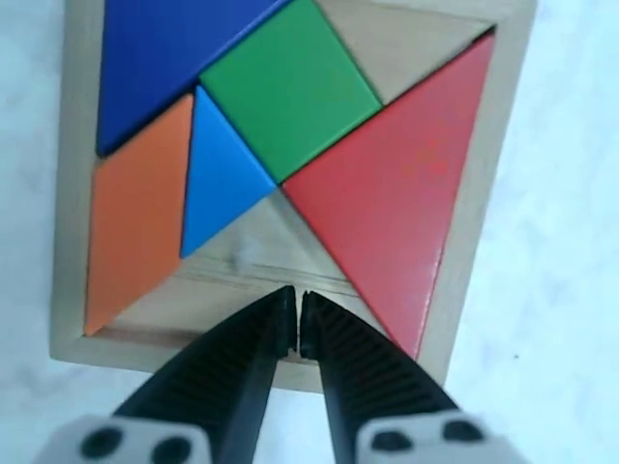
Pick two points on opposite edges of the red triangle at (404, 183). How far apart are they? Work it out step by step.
Physical size ≈ 4.6 cm
Edge pixels: (314, 161), (455, 196)
Size in the image = √((455 − 314)² + (196 − 161)²) = 145 px
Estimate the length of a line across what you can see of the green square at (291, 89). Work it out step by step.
Physical size ≈ 3.8 cm
Edge pixels: (251, 34), (332, 143)
Size in the image = √((332 − 251)² + (143 − 34)²) = 136 px
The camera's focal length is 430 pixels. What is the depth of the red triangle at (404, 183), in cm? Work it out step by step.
Depth = focal length × physical size / size in the image = 430 × 4.6 / 145 = 13.6 cm
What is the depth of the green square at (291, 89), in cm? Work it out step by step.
Depth = focal length × physical size / size in the image = 430 × 3.8 / 136 = 12.0 cm
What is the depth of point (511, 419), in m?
0.157
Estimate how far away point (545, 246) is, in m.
0.144
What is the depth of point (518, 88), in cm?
13.2
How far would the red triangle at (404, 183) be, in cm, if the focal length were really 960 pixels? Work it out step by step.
Depth = focal length × physical size / size in the image = 960 × 4.6 / 145 = 30.5 cm
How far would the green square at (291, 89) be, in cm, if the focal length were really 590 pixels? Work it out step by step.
Depth = focal length × physical size / size in the image = 590 × 3.8 / 136 = 16.5 cm
